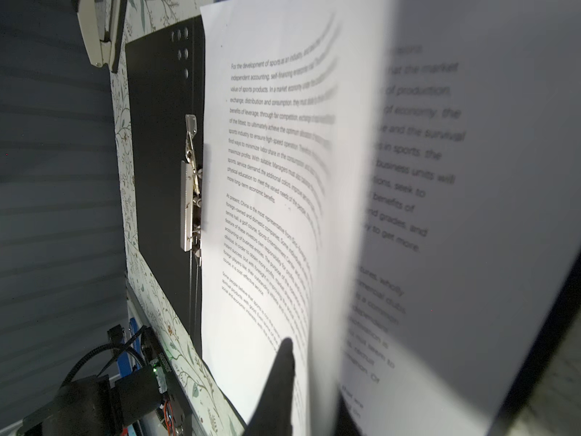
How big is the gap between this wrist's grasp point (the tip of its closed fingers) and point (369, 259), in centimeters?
4.6

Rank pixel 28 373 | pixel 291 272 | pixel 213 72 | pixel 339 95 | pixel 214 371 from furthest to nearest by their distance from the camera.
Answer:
pixel 28 373 → pixel 214 371 → pixel 213 72 → pixel 291 272 → pixel 339 95

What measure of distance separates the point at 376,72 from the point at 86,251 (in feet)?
2.26

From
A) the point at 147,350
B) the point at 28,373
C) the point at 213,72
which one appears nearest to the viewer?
the point at 213,72

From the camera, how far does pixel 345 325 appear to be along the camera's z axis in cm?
12.2

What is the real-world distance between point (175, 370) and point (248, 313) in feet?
0.92

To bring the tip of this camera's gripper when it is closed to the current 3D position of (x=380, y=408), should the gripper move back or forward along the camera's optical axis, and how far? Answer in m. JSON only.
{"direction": "forward", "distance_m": 0.018}

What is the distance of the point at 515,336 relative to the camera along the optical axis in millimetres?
73

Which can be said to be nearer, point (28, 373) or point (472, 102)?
point (472, 102)

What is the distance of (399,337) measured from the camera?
0.10 meters

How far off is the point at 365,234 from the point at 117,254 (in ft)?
2.21

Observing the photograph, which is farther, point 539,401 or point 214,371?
point 214,371

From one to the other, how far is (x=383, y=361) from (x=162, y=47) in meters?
0.32

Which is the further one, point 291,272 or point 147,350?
point 147,350

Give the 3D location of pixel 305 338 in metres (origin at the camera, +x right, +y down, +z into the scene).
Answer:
(0.009, 0.065, 0.144)

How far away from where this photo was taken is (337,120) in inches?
4.24

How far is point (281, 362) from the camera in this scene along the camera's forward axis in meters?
0.08

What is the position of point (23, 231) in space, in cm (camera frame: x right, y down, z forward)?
(-50.9, 2.4, 49.2)

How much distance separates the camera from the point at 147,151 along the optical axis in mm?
341

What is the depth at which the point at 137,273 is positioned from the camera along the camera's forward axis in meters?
0.50

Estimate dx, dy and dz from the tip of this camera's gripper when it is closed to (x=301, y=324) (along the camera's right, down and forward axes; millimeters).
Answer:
(3, 10, 50)

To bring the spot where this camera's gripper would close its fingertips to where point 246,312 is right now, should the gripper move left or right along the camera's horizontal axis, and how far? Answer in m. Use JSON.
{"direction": "left", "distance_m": 0.037}

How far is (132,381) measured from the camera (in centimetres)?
38.7

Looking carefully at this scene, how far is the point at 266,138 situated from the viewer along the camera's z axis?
0.481ft

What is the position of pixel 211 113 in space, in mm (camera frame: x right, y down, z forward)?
(-60, -76, 192)

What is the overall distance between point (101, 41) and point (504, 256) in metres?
0.54

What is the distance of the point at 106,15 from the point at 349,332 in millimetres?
491
